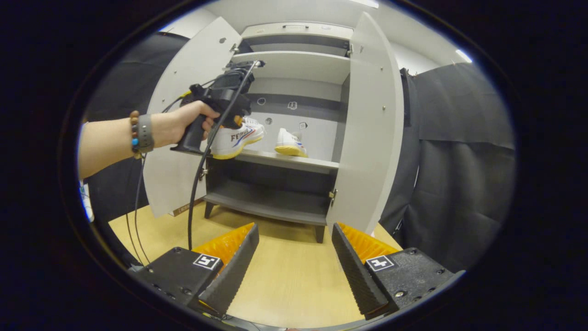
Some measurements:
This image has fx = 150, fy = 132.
### Pick the farther one: the point at (262, 253) or the point at (383, 169).
The point at (262, 253).

### How far does the point at (282, 261) lie from the point of view of this shot?
35cm.

### Which lies at the greater depth: the point at (274, 232) or the point at (305, 134)?
The point at (305, 134).

### Are the camera and the point at (268, 183) separated by more than 32cm? Yes or no?
Yes.

### Range to the point at (340, 83)?
58cm.

### If I drew a straight line from the point at (268, 183) to the point at (262, 253), how long would it be?
39cm.

